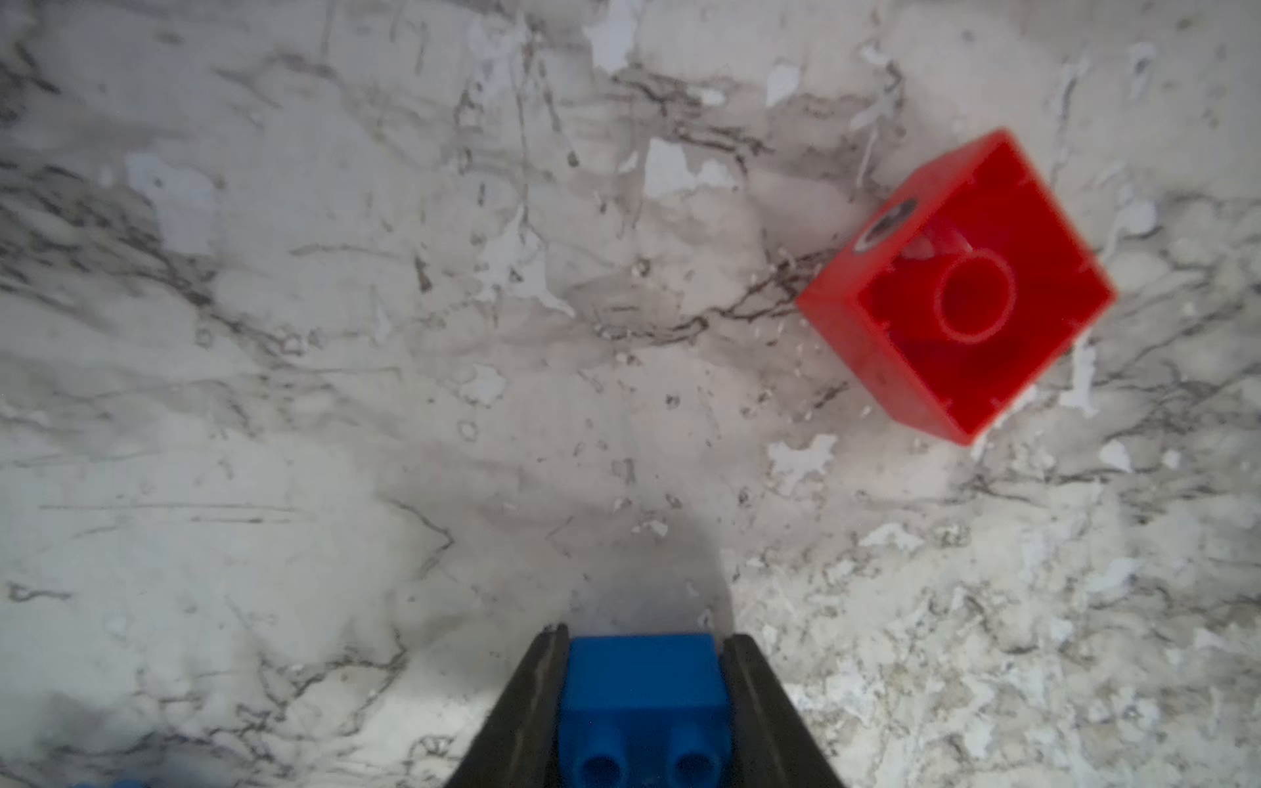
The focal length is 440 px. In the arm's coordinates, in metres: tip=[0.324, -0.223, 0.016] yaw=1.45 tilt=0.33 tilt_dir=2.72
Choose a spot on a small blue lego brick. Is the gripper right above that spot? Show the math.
Small blue lego brick: at (642, 690)
Spot straight below the gripper: (636, 651)
Error right in the image ≈ 0.000 m
Error up in the image ≈ 0.004 m
Image right, in the arm's axes = (cos(yaw), sin(yaw)) = (cos(1.45), sin(1.45)) = (0.121, 0.993)
Image up, in the arm's axes = (-sin(yaw), cos(yaw)) = (-0.993, 0.121)
Move = error right × image right + error up × image up = 0.000 × (0.121, 0.993) + 0.004 × (-0.993, 0.121) = (-0.004, 0.000) m
New position = tip + move = (0.324, -0.223) + (-0.004, 0.000) = (0.320, -0.223) m
Length of the move = √((-0.004)² + 0.000²) = 0.004 m
Lined up (within 0.02 m)? 0.004 < 0.02, so yes
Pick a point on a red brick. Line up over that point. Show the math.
Red brick: at (956, 287)
Spot straight below the gripper: (636, 651)
Error right in the image ≈ 0.052 m
Error up in the image ≈ 0.071 m
Image right, in the arm's axes = (cos(yaw), sin(yaw)) = (cos(1.45), sin(1.45)) = (0.121, 0.993)
Image up, in the arm's axes = (-sin(yaw), cos(yaw)) = (-0.993, 0.121)
Move = error right × image right + error up × image up = 0.052 × (0.121, 0.993) + 0.071 × (-0.993, 0.121) = (-0.064, 0.060) m
New position = tip + move = (0.324, -0.223) + (-0.064, 0.060) = (0.260, -0.163) m
Length of the move = √((-0.064)² + 0.060²) = 0.088 m
Lined up to begin with (within 0.02 m)? 0.088 ≥ 0.02, so no
